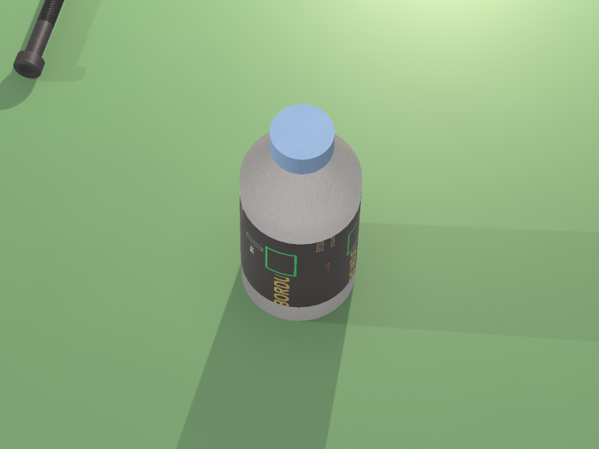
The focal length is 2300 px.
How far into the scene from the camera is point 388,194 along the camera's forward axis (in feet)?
3.913

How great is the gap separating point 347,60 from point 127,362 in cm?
21.2

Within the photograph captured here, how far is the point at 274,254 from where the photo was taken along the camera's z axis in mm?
1100

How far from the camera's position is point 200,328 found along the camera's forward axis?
115.3 cm

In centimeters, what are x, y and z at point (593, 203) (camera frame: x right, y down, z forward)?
(15.2, -1.1, 119.2)

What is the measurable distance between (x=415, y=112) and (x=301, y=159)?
18.4 centimetres

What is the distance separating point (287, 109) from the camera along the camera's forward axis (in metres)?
1.059

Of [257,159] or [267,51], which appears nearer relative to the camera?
[257,159]

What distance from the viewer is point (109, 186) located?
1193 mm

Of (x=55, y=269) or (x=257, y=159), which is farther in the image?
(x=55, y=269)

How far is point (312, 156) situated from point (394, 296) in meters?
0.141

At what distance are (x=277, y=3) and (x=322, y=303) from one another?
193 millimetres

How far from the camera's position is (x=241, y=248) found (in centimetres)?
113.8

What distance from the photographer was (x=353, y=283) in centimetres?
116.4

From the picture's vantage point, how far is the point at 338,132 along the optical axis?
3.972ft

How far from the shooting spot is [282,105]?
47.97 inches

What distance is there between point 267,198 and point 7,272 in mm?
168

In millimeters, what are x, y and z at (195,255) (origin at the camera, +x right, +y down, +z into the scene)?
(-53, 16, 1173)

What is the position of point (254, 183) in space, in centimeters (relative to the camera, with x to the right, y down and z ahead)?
(-2.1, -1.9, 107.7)

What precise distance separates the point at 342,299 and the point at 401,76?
141 mm
